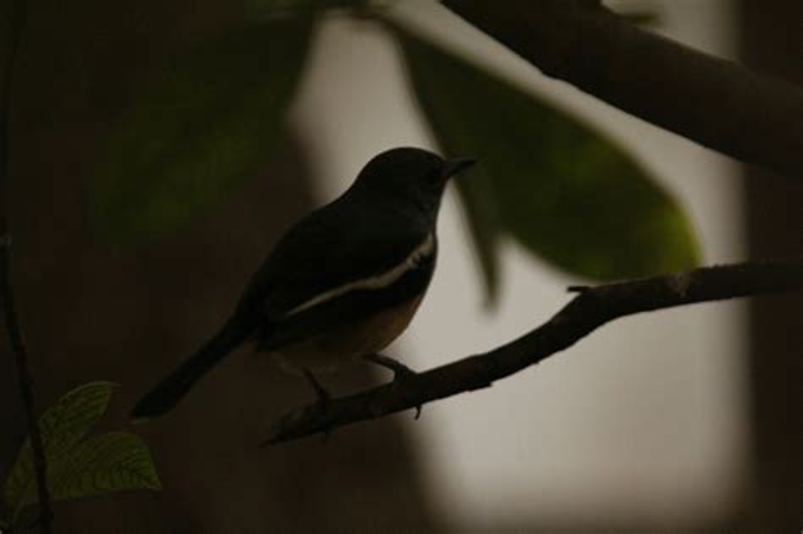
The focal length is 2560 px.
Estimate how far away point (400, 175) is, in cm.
142.8
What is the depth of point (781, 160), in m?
0.877
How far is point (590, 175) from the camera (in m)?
0.976
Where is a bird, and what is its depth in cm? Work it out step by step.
Pixel: (336, 280)
Endpoints: (136, 419), (475, 161)
Apparent span = sqrt((475 - 136)^2 + (419 - 161)^2) = 426 px
Physical span: about 20.4 cm
Depth = focal length * physical span / apparent span = 2560 * 20.4 / 426 = 122.6 cm
